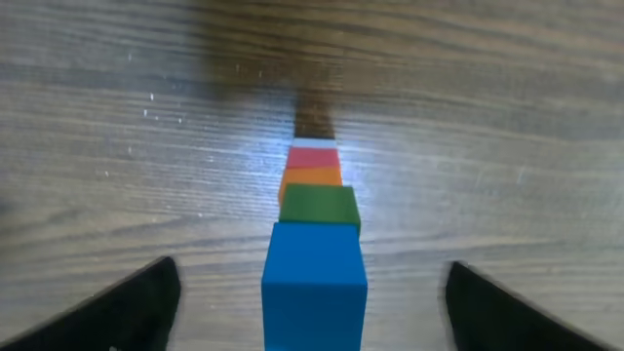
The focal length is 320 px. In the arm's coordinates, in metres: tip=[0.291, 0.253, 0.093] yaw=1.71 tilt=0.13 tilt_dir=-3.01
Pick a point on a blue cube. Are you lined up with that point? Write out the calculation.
Blue cube: at (315, 286)
Spot straight below the gripper: (311, 276)
Offset right in the image ≈ 0.001 m
Offset up in the image ≈ 0.009 m (as if seen from straight overhead; perspective puts the point's pixel below the landing spot)
Image right, in the arm's axes = (cos(yaw), sin(yaw)) = (cos(1.71), sin(1.71)) = (-0.139, 0.990)
Image up, in the arm's axes = (-sin(yaw), cos(yaw)) = (-0.990, -0.139)
Move = offset right · image right + offset up · image up = 0.001 · (-0.139, 0.990) + 0.009 · (-0.990, -0.139) = (-0.009, 0.000) m
New position = tip + move = (0.291, 0.253) + (-0.009, 0.000) = (0.282, 0.253) m
Distance to move = √((-0.009)² + 0.000²) = 0.009 m
Lined up (within 0.02 m)? 0.009 < 0.02, so yes
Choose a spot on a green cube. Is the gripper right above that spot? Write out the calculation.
Green cube: at (315, 204)
Spot straight below the gripper: (311, 276)
Offset right in the image ≈ 0.001 m
Offset up in the image ≈ 0.014 m
Image right, in the arm's axes = (cos(yaw), sin(yaw)) = (cos(1.71), sin(1.71)) = (-0.139, 0.990)
Image up, in the arm's axes = (-sin(yaw), cos(yaw)) = (-0.990, -0.139)
Move = offset right · image right + offset up · image up = 0.001 · (-0.139, 0.990) + 0.014 · (-0.990, -0.139) = (-0.014, -0.001) m
New position = tip + move = (0.291, 0.253) + (-0.014, -0.001) = (0.277, 0.252) m
Distance to move = √((-0.014)² + (-0.001)²) = 0.014 m
Lined up (within 0.02 m)? 0.014 < 0.02, so yes
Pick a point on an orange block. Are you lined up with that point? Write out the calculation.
Orange block: at (326, 175)
Spot straight below the gripper: (311, 276)
Offset right in the image ≈ 0.005 m
Offset up in the image ≈ 0.015 m
Image right, in the arm's axes = (cos(yaw), sin(yaw)) = (cos(1.71), sin(1.71)) = (-0.139, 0.990)
Image up, in the arm's axes = (-sin(yaw), cos(yaw)) = (-0.990, -0.139)
Move = offset right · image right + offset up · image up = 0.005 · (-0.139, 0.990) + 0.015 · (-0.990, -0.139) = (-0.016, 0.003) m
New position = tip + move = (0.291, 0.253) + (-0.016, 0.003) = (0.275, 0.256) m
Distance to move = √((-0.016)² + 0.003²) = 0.016 m
Lined up (within 0.02 m)? 0.016 < 0.02, so yes
